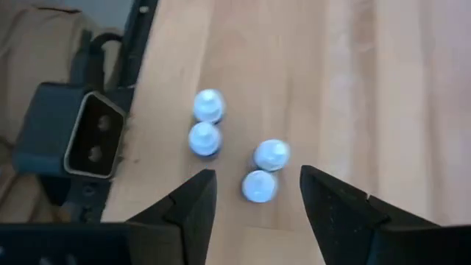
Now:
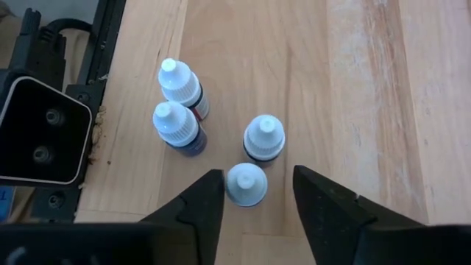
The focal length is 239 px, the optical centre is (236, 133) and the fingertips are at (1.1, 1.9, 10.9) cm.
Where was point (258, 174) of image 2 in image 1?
[268, 180]
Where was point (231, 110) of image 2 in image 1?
[241, 124]
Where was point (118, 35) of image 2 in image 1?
[145, 50]
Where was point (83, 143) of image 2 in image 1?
[117, 144]
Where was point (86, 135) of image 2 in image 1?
[119, 138]
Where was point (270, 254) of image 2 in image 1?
[271, 242]
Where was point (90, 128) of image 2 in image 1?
[122, 131]
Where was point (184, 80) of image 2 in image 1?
[216, 107]
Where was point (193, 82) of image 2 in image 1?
[221, 106]
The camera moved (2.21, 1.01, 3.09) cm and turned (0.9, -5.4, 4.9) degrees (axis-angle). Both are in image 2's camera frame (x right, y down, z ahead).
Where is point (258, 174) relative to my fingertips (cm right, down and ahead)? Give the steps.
In image 1: (268, 180)
Lens distortion: small
Corrected for the turn = (268, 180) rotated by (-0.9, 5.4, -4.9) degrees = (296, 181)
Disparity in x = 296 - 258 = 38 px
Pixels from centre = 296 - 236 = 60 px
Depth = (focal length * move right - pixels from centre * move ahead) / disparity = (239 * 2.21 - 60 * 3.09) / 38 = (528.19 - 185.4) / 38 = 342.79 / 38 = 9.0 cm
Right of the camera = (x - centre x) * depth / focal length = (258 - 236) * 9.0 / 239 = 0.8 cm
Down from the camera = (y - centre y) * depth / focal length = (174 - 133) * 9.0 / 239 = 1.5 cm
From the fingertips = (right, down, depth) - fingertips = (0.8, 1.5, 9.0) - (1.1, 1.9, 10.9) = (-0.3, -0.4, -1.9) cm
Between the fingers? yes
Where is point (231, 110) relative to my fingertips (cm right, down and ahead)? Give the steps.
In image 1: (241, 124)
Lens distortion: small
Corrected for the turn = (241, 124) rotated by (-0.9, 5.4, -4.9) degrees = (263, 126)
Disparity in x = 263 - 231 = 32 px
Pixels from centre = 263 - 236 = 27 px
Depth = (focal length * move right - pixels from centre * move ahead) / disparity = (239 * 2.21 - 27 * 3.09) / 32 = (528.19 - 83.43) / 32 = 444.76 / 32 = 13.9 cm
Right of the camera = (x - centre x) * depth / focal length = (231 - 236) * 13.9 / 239 = -0.3 cm
Down from the camera = (y - centre y) * depth / focal length = (110 - 133) * 13.9 / 239 = -1.3 cm
From the fingertips = (right, down, depth) - fingertips = (-0.3, -1.3, 13.9) - (1.1, 1.9, 10.9) = (-1.4, -3.2, 3.0) cm
Between the fingers? no
